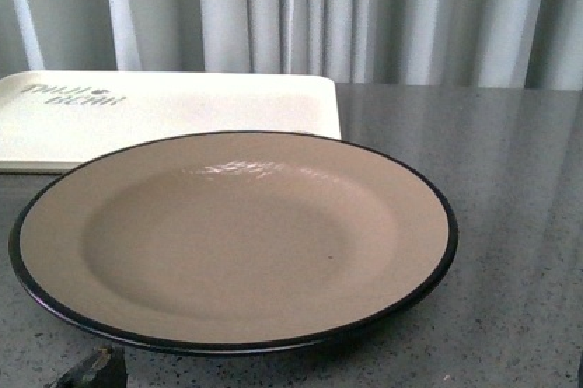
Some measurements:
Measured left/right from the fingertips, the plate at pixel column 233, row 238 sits 4.5 cm left.
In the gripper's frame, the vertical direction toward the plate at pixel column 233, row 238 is down.
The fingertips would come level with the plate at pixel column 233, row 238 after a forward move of 20.7 cm.
